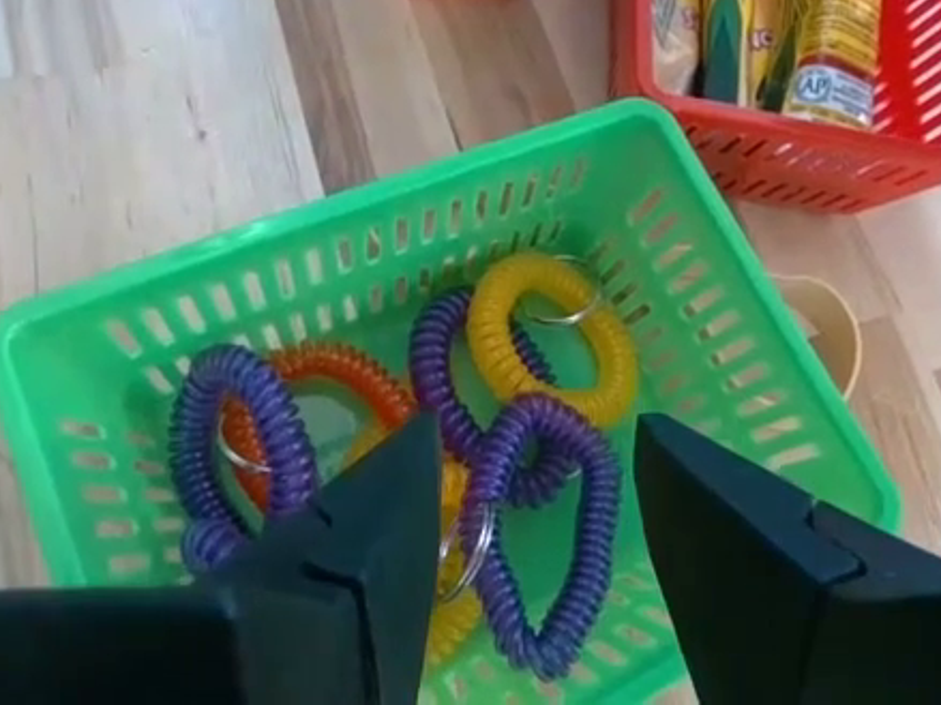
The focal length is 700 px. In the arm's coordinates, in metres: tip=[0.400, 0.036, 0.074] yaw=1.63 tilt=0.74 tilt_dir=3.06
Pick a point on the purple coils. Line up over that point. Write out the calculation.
Purple coils: at (541, 496)
Where the gripper would land: (503, 484)
Gap right in the image ≈ 0.011 m
Gap up in the image ≈ -0.001 m
Image right, in the arm's axes = (cos(yaw), sin(yaw)) = (cos(1.63), sin(1.63)) = (-0.059, 0.998)
Image up, in the arm's axes = (-sin(yaw), cos(yaw)) = (-0.998, -0.059)
Move = gap right · image right + gap up · image up = 0.011 · (-0.059, 0.998) + (-0.001) · (-0.998, -0.059) = (0.000, 0.011) m
New position = tip + move = (0.400, 0.036) + (0.000, 0.011) = (0.400, 0.047) m
Length of the move = √(0.000² + 0.011²) = 0.011 m
Lined up before moving (within 0.02 m)? 0.011 < 0.02, so yes
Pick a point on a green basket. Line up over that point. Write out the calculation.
Green basket: at (76, 331)
Where the gripper would land: (503, 484)
Gap right in the image ≈ -0.087 m
Gap up in the image ≈ 0.024 m
Image right, in the arm's axes = (cos(yaw), sin(yaw)) = (cos(1.63), sin(1.63)) = (-0.059, 0.998)
Image up, in the arm's axes = (-sin(yaw), cos(yaw)) = (-0.998, -0.059)
Move = gap right · image right + gap up · image up = -0.087 · (-0.059, 0.998) + 0.024 · (-0.998, -0.059) = (-0.019, -0.088) m
New position = tip + move = (0.400, 0.036) + (-0.019, -0.088) = (0.381, -0.052) m
Length of the move = √((-0.019)² + (-0.088)²) = 0.090 m
Lined up before moving (within 0.02 m)? 0.090 ≥ 0.02, so no
